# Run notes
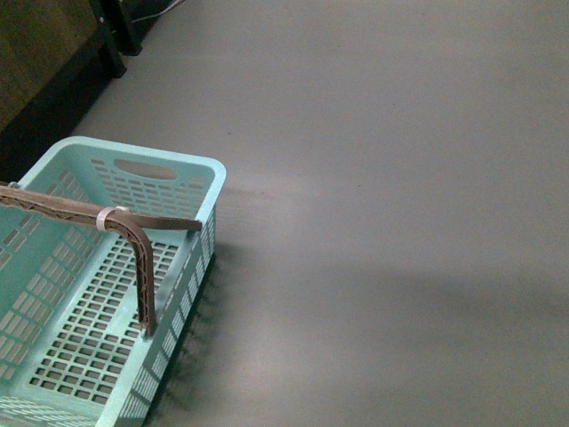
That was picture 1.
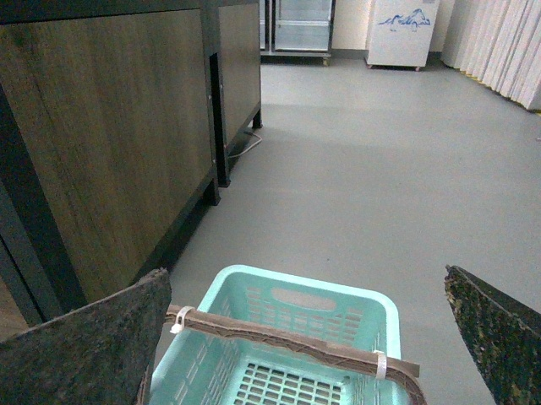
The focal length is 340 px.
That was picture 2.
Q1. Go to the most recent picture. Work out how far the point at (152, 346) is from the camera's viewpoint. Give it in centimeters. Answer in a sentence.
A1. The point at (152, 346) sits about 9.1 cm away.

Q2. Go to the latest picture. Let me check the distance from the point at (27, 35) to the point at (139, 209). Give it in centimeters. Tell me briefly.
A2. Approximately 32.4 cm.

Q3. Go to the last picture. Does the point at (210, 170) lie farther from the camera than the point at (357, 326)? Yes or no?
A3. yes

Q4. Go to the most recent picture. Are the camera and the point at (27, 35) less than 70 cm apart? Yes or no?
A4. yes

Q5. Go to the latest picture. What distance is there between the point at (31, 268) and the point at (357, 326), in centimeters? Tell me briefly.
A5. 46.4 cm or so.

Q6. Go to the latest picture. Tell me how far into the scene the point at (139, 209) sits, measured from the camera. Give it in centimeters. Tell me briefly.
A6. Approximately 61.9 cm.

